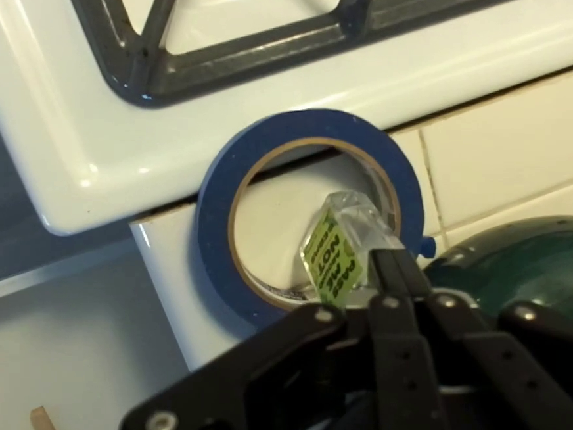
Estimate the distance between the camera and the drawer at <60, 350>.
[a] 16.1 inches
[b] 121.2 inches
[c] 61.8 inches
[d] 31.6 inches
[a]
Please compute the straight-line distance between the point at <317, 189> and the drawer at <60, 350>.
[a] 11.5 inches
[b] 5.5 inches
[a]
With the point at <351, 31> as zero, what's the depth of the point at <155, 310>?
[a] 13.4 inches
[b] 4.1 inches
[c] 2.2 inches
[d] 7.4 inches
[d]
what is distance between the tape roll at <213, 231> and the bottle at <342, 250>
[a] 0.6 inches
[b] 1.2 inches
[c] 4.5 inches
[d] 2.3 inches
[d]
